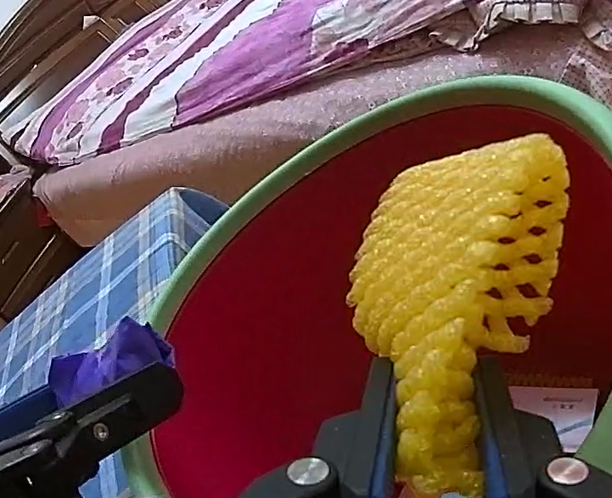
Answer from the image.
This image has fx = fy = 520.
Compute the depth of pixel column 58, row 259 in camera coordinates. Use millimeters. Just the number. 1798
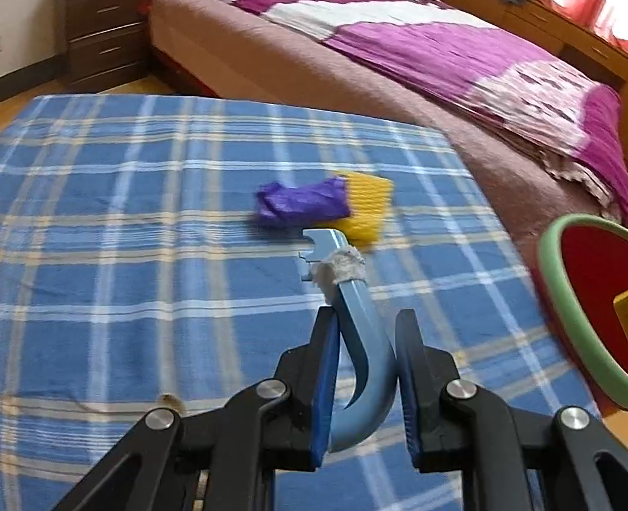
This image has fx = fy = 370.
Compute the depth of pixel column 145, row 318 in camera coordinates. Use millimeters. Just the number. 222
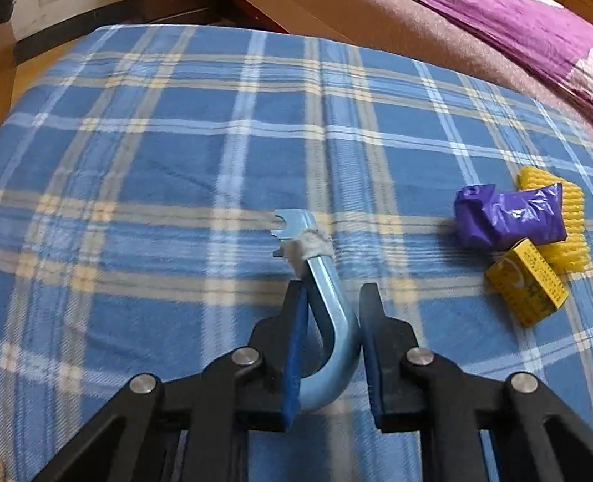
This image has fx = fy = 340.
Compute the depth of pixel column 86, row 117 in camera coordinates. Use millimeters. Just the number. 190
